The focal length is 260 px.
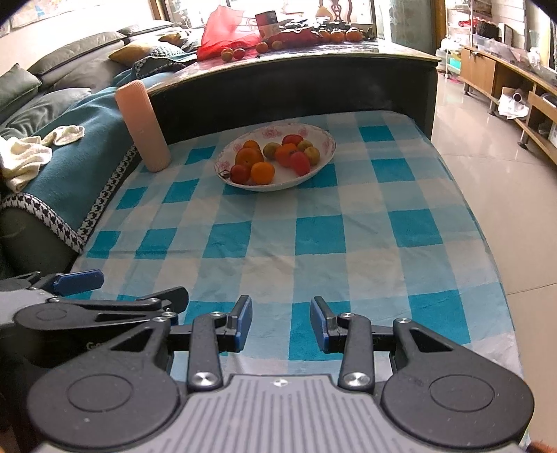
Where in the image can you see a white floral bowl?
[324,153]

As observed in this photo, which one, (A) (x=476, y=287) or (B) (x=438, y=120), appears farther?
(B) (x=438, y=120)

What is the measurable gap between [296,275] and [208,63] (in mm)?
623

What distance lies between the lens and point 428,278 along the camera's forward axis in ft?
0.716

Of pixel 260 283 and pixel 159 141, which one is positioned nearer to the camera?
pixel 260 283

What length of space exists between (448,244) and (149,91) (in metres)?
0.573

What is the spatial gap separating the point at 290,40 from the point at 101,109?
1.508 feet

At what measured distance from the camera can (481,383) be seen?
0.044 meters

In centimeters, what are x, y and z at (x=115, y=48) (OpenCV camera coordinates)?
(-100.5, -118.9, 101.9)

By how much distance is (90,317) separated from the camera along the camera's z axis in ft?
0.313

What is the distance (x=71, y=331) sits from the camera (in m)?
0.081

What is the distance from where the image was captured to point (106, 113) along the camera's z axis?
40.0 cm

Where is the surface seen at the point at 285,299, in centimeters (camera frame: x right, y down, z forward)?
(0.7, 5.3, 23.9)

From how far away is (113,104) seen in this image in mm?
426

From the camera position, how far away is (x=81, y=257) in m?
0.327

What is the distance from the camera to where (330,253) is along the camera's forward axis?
10.36 inches

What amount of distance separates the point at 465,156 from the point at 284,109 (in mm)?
798

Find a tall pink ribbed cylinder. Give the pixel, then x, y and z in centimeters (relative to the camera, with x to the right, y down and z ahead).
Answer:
(143, 127), at (-23.9, -20.1, 38.0)

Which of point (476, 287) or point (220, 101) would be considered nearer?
point (476, 287)

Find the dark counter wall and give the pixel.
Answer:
(296, 94)
